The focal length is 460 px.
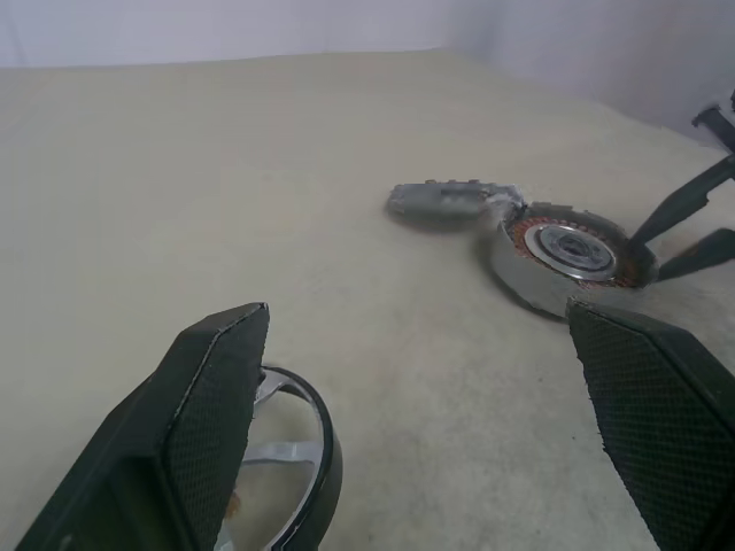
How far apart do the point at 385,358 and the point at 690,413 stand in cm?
14.6

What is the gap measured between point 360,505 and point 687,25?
103.2 cm

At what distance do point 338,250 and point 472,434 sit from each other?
0.131 meters

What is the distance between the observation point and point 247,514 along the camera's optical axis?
0.137m

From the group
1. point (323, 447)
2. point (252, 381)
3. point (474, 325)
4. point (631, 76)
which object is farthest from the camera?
point (631, 76)

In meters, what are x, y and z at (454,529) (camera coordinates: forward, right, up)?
(0.148, 0.028, -0.083)

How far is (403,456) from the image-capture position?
16.7cm

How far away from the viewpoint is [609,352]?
84 mm

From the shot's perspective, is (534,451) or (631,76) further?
(631,76)

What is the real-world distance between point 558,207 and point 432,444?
0.610 ft

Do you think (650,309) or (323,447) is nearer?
(323,447)

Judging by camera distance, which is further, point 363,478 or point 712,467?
point 363,478

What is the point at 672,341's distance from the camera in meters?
0.071

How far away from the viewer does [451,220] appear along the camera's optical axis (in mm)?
298

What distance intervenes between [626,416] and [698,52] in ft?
3.377

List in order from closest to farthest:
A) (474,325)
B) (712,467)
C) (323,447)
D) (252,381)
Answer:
(712,467) → (252,381) → (323,447) → (474,325)

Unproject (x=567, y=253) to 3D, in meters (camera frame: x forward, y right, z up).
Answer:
(0.252, 0.111, 0.014)

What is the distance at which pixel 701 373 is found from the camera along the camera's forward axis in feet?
0.212

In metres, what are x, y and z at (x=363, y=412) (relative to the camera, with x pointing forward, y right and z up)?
(0.180, -0.002, -0.053)

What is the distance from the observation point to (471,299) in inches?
9.60

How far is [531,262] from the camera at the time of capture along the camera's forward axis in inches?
9.09

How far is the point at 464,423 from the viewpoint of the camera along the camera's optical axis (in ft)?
0.595
